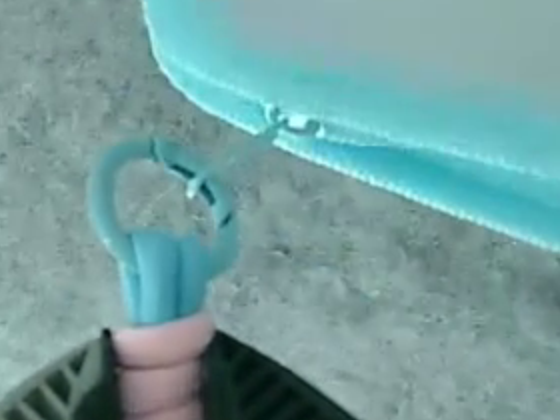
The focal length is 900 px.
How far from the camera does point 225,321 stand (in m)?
0.293

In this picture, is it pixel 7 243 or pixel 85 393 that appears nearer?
pixel 85 393

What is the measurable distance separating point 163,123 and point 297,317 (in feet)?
0.248

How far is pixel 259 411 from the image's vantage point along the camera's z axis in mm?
111

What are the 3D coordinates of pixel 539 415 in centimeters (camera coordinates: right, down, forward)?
(7.6, 6.0, 26.7)

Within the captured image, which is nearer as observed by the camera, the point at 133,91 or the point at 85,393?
the point at 85,393

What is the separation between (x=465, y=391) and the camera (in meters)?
0.272

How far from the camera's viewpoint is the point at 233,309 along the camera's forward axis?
0.291 m

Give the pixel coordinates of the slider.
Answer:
(289, 127)

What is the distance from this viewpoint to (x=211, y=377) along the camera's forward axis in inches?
4.81

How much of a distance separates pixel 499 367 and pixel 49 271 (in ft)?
0.500

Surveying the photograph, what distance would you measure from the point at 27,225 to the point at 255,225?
0.084 m

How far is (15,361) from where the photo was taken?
0.318m

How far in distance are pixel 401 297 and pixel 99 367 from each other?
167 mm

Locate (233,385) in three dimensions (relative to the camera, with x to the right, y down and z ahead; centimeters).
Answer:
(-0.6, 2.3, 11.8)

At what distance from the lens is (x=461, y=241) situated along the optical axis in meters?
0.267

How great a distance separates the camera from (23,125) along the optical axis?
1.001ft
